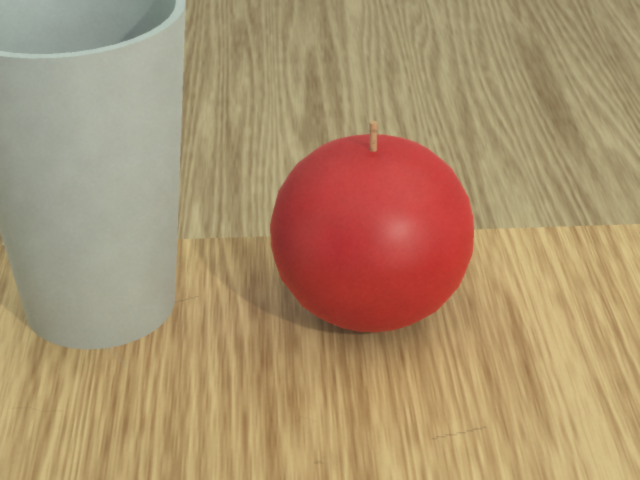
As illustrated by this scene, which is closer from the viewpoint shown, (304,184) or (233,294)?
(304,184)

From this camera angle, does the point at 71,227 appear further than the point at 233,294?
No

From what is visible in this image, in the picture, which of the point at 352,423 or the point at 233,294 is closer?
the point at 352,423

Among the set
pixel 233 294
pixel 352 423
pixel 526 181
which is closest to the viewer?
pixel 352 423

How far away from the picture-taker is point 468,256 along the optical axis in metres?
0.425

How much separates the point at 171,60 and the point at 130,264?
71mm

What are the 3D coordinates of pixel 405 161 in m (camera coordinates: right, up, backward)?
(0.028, 0.026, -0.415)

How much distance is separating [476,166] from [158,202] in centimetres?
180.3

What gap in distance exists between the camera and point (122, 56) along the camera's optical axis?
371mm

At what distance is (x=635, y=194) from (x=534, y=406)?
1.757 metres

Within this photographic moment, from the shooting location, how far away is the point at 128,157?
39.3cm

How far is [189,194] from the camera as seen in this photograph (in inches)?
83.23

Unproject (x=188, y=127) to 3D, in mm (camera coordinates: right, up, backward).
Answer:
(-240, 206, -2315)

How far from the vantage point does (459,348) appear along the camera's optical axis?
43.3 cm

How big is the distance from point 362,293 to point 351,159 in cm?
4.4

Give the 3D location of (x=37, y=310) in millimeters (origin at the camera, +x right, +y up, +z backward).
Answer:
(-96, -24, -431)

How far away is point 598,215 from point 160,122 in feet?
5.652

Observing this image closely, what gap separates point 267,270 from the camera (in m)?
0.474

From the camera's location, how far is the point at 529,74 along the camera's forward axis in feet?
8.166

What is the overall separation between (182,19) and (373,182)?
0.079 meters

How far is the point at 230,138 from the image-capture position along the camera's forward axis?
2.278m

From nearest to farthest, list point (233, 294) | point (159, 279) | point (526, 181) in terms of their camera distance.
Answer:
point (159, 279), point (233, 294), point (526, 181)

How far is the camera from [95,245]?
407mm
